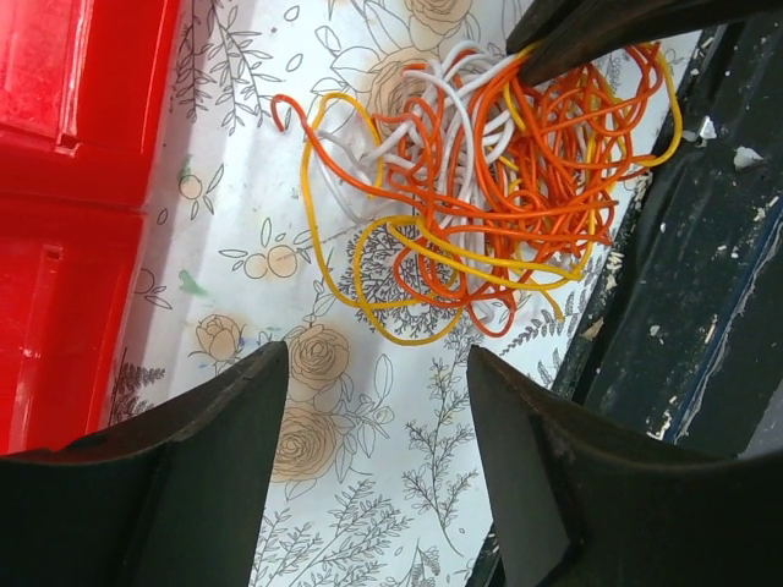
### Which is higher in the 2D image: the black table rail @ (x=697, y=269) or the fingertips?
the black table rail @ (x=697, y=269)

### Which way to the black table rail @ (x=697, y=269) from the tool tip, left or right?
right

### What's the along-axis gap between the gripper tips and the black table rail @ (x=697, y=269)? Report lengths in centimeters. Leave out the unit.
8.3

